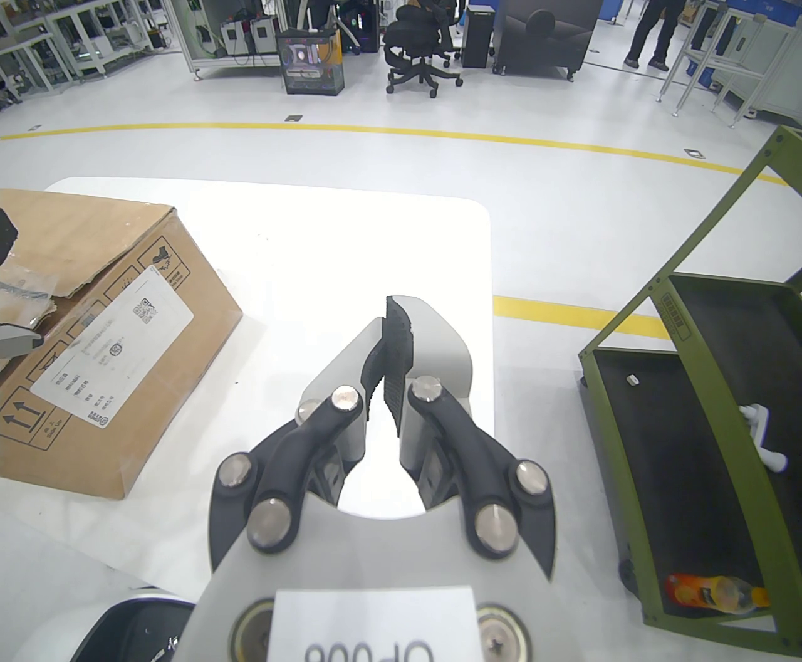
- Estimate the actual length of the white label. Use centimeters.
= 13.1
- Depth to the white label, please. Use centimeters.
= 24.9
